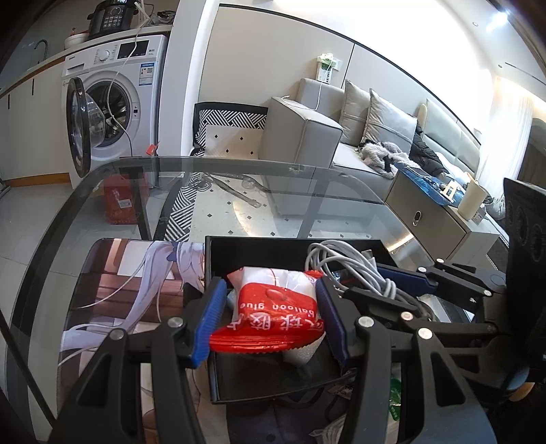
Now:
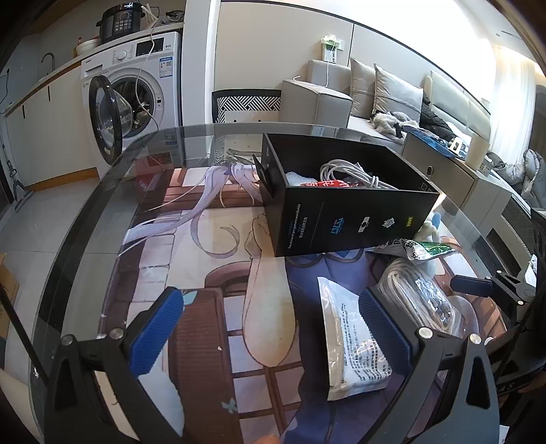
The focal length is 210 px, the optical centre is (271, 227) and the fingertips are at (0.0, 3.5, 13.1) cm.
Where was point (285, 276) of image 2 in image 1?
[225, 425]
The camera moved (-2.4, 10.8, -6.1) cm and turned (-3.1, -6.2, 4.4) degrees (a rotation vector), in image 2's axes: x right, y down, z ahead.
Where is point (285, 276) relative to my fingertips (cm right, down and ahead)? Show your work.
In image 1: (225, 425)
Lens distortion: too large to triangulate
Depth by eye ~ 17.6 cm
Right of the camera = (x - centre x) * depth / focal length = (285 - 271) * 17.6 / 210 = 1.2 cm
Down from the camera = (y - centre y) * depth / focal length = (276 - 227) * 17.6 / 210 = 4.1 cm
From the fingertips = (right, down, depth) - fingertips = (1.2, 4.1, 17.6) - (0.0, 3.5, 13.1) = (1.2, 0.6, 4.5) cm
Between the fingers? no
